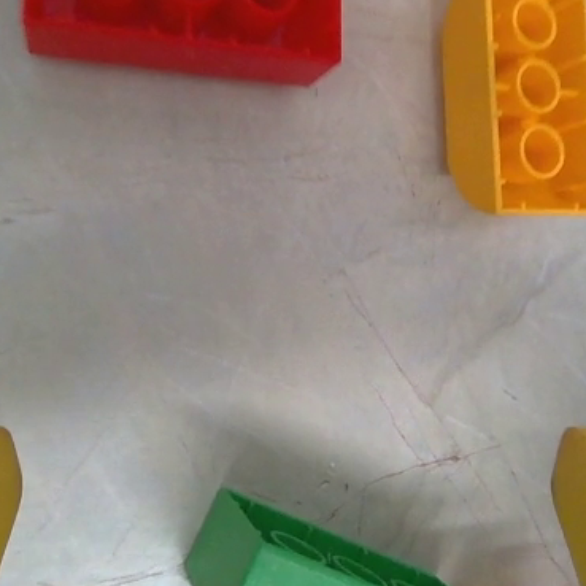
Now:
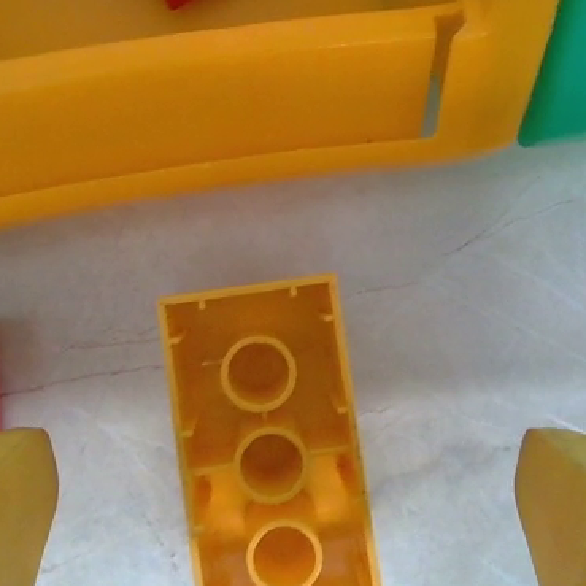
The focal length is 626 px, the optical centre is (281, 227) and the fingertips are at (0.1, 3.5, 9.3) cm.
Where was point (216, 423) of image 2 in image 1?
[506, 47]
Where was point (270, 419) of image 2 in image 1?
[537, 55]
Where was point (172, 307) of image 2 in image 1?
out of view
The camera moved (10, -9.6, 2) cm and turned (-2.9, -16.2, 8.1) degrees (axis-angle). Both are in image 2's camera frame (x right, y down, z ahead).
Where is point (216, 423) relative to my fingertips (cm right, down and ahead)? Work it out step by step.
In image 1: (506, 47)
Lens distortion: small
Without the rotation = (506, 47) rotated by (2.9, 16.2, -8.1) degrees = (704, -69)
Shift in y = -69 - 423 = -492 px
Pixels from centre = -69 - 227 = -296 px
Depth = (focal length × move down - pixels from centre × move ahead) / shift = (626 × (-9.6) - (-296) × 2) / (-492) = (-6009.6 - (-592)) / (-492) = -5417.6 / (-492) = 11.0 cm
Right of the camera = (x - centre x) × depth / focal length = (216 - 281) × 11.0 / 626 = -1.1 cm
Down from the camera = (y - centre y) × depth / focal length = (423 - 227) × 11.0 / 626 = 3.4 cm
Offset = (right, down, depth) - fingertips = (-1.1, 3.4, 11.0) - (0.1, 3.5, 9.3) = (-1.2, -0.1, 1.7) cm
Between the fingers? no
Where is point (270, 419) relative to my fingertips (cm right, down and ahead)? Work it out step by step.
In image 1: (537, 55)
Lens distortion: small
Without the rotation = (537, 55) rotated by (2.9, 16.2, -8.1) degrees = (748, -69)
Shift in y = -69 - 419 = -488 px
Pixels from centre = -69 - 227 = -296 px
Depth = (focal length × move down - pixels from centre × move ahead) / shift = (626 × (-9.6) - (-296) × 2) / (-488) = (-6009.6 - (-592)) / (-488) = -5417.6 / (-488) = 11.1 cm
Right of the camera = (x - centre x) × depth / focal length = (270 - 281) × 11.1 / 626 = -0.2 cm
Down from the camera = (y - centre y) × depth / focal length = (419 - 227) × 11.1 / 626 = 3.4 cm
Offset = (right, down, depth) - fingertips = (-0.2, 3.4, 11.1) - (0.1, 3.5, 9.3) = (-0.3, -0.1, 1.8) cm
Between the fingers? no
